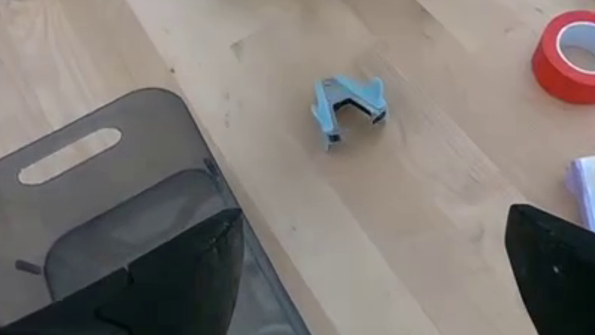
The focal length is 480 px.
Input: How far back from the lens is the spot at pixel 357,46?
Output: About 354 millimeters
Input: depth of the spot at pixel 178,317
Output: About 74 millimeters
Input: Please estimate how far the spot at pixel 5,60 lies from the spot at pixel 111,302.
Output: About 399 millimeters
Input: how far the spot at pixel 439,0 from the spot at pixel 409,240
Output: About 192 millimeters
Input: What depth does the camera see the spot at pixel 439,0 at?
Output: About 362 millimeters
Input: Could you estimate how far the spot at pixel 6,244 is from the camera?
Output: About 284 millimeters
